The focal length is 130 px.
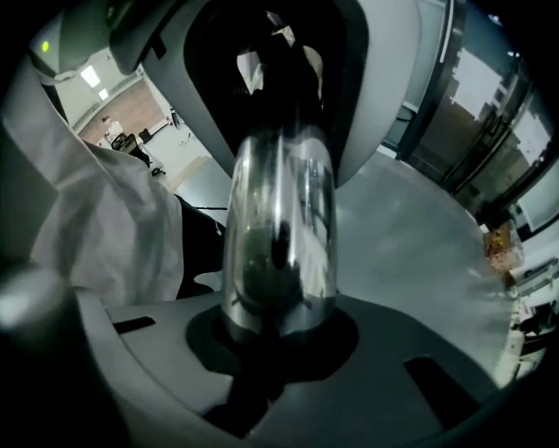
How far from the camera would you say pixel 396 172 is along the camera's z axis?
1.150 metres

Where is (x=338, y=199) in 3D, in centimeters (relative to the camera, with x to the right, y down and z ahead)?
(53.6, -17.5, 108.1)

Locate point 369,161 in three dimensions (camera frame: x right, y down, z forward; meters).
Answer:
(1.061, -0.658, 1.254)

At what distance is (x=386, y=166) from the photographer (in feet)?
3.933

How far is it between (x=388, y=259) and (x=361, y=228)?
1.045ft

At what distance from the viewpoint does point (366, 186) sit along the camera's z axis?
110.4 cm

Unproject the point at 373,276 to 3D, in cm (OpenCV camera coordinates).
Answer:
(68.3, 40.1, 77.0)

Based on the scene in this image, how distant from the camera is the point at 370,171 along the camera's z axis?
3.901 ft

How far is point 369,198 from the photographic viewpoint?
104.6 centimetres

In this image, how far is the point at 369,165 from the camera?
1224 mm

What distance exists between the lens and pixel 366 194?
1.067 meters

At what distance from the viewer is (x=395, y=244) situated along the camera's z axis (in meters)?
0.838

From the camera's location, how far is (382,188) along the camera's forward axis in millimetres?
1078
